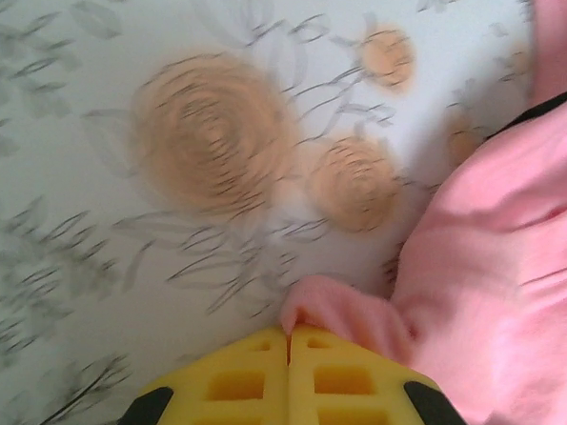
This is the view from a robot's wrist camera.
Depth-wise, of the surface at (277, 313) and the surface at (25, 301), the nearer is the surface at (25, 301).
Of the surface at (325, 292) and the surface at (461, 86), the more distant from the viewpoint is the surface at (461, 86).
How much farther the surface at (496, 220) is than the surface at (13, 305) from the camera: 3.5 centimeters.
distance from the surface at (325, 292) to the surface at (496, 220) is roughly 5.7 centimeters
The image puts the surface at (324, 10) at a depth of 10.1 centimeters.
